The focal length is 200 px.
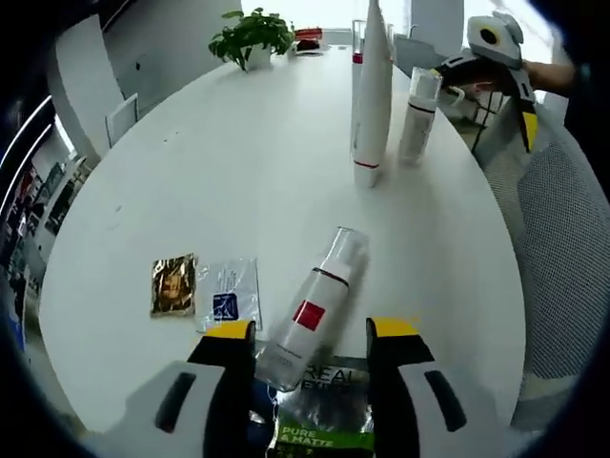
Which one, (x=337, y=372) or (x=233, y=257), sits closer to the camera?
(x=337, y=372)

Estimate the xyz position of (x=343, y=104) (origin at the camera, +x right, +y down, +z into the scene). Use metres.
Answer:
(0.066, -0.239, 0.334)

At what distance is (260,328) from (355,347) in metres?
0.073

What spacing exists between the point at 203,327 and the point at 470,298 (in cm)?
23.8

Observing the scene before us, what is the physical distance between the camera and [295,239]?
18.1 cm

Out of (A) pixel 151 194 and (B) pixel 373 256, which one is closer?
(B) pixel 373 256

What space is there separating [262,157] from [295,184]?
0.245 feet

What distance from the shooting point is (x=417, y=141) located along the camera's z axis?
0.603ft

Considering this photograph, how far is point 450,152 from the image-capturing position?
24.1cm

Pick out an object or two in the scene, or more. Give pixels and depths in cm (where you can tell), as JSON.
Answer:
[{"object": "potted plant", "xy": [253, 36]}, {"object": "gold sachet", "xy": [173, 285], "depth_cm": 16.2}, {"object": "white table", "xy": [237, 172], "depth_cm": 24.2}, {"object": "clear sachet", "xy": [229, 294]}, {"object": "small clear-capped bottle", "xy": [417, 113]}, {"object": "red label", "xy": [315, 307], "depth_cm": 11.7}]

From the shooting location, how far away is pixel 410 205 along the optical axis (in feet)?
0.630

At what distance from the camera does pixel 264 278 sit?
16.3cm

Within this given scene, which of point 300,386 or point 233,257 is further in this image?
point 233,257

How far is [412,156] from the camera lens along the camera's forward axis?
20.4 centimetres

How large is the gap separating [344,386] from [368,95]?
0.685ft

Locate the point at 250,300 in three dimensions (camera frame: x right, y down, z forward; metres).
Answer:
(-0.049, 0.059, 0.153)

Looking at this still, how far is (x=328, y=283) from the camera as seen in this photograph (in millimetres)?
125

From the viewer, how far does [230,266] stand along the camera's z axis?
171 millimetres
